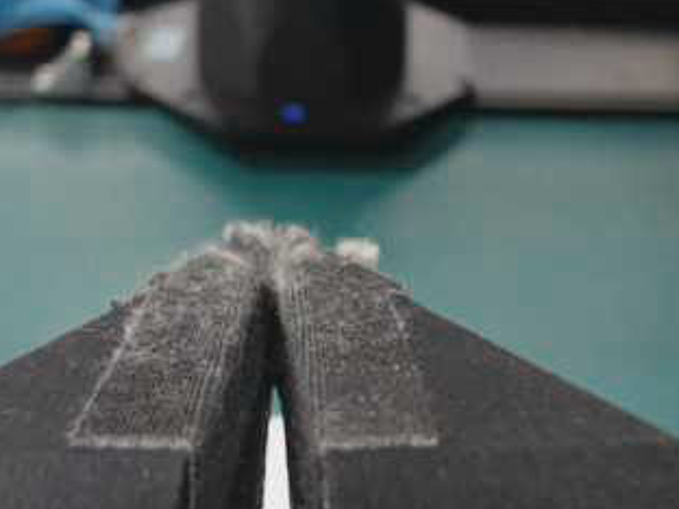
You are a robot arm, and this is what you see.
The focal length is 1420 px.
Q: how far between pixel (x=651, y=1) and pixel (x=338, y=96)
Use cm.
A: about 32.3 cm
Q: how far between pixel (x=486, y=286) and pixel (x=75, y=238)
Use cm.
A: about 20.8 cm
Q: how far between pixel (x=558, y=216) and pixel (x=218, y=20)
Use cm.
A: about 22.1 cm
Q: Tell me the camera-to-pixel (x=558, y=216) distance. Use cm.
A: about 75.2 cm
